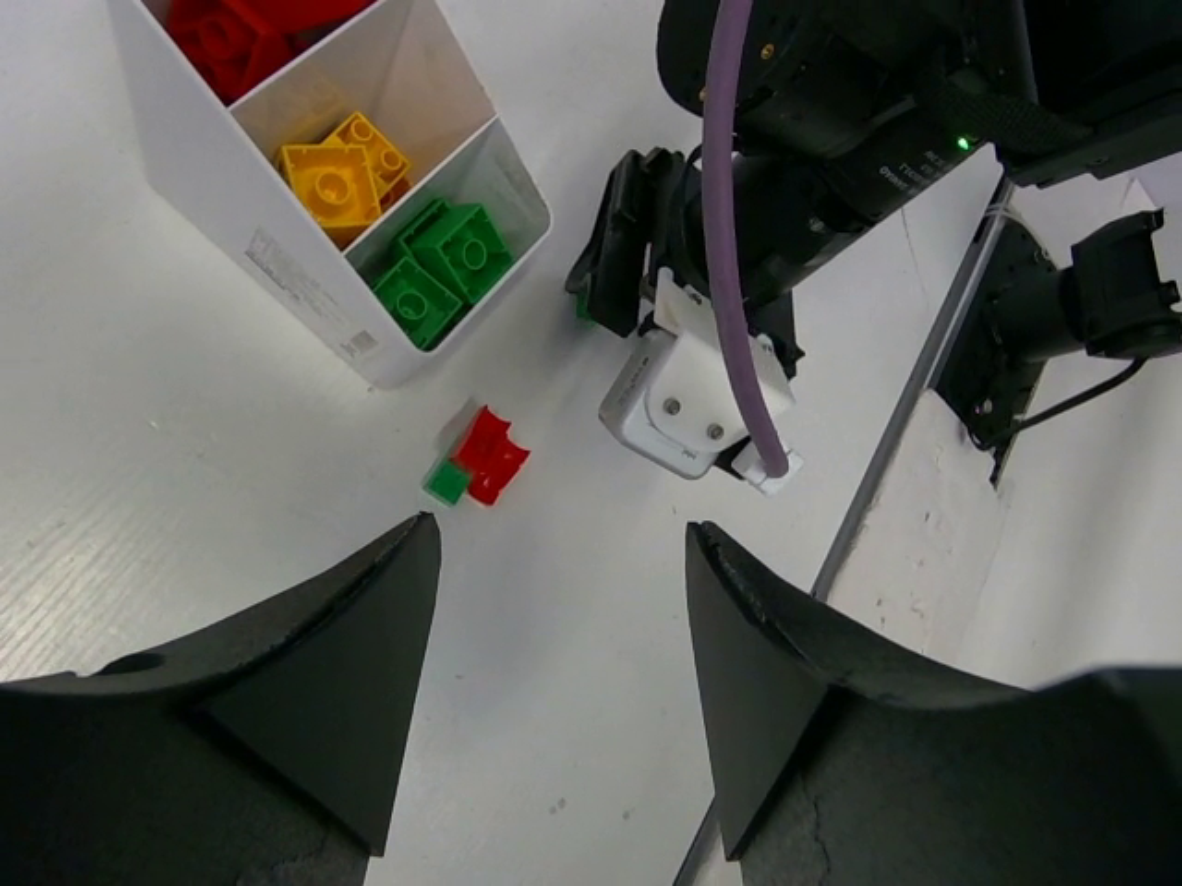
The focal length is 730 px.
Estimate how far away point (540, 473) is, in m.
0.377
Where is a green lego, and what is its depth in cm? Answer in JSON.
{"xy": [449, 480], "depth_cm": 34.2}
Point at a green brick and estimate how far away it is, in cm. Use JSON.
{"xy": [425, 309], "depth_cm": 30.7}
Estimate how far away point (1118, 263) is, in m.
0.464
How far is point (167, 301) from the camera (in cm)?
30.7
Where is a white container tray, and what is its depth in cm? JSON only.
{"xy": [392, 65], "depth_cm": 30.3}
